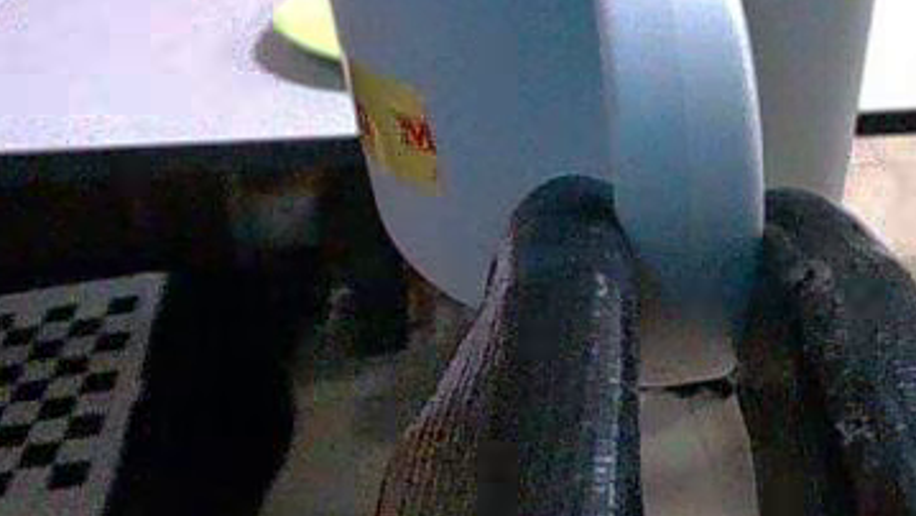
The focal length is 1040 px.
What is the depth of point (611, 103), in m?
0.087
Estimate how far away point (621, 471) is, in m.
0.061
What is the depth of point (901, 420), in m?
0.062
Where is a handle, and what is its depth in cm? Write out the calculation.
Location: (682, 90)
Endpoints: (610, 123), (756, 104)
Size in pixels = sqrt((756 - 610)^2 + (123 - 104)^2) = 147 px
Real size ≈ 1.2 cm
Depth = focal length * real size / size in pixels = 1040 * 1.2 / 147 = 8.5 cm
